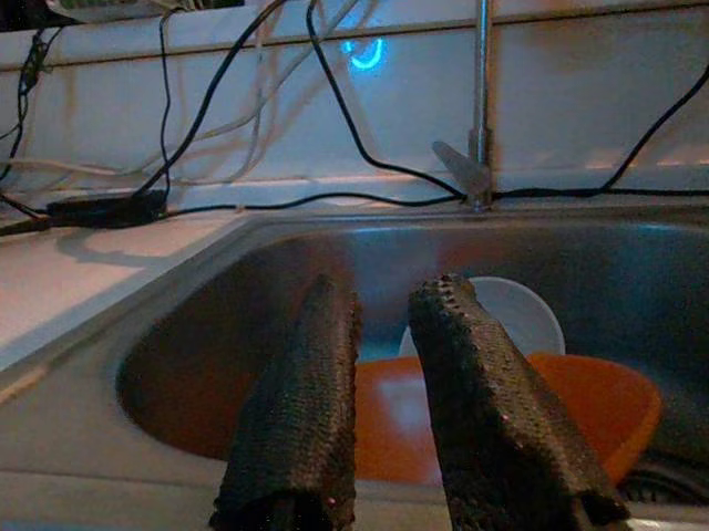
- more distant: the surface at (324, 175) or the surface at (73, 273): The surface at (324, 175).
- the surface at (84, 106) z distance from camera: 59 centimeters.
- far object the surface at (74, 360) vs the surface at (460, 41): The surface at (460, 41).
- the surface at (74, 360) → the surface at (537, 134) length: 52 centimeters.
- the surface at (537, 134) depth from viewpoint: 53 centimeters.
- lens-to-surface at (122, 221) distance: 55 centimeters.
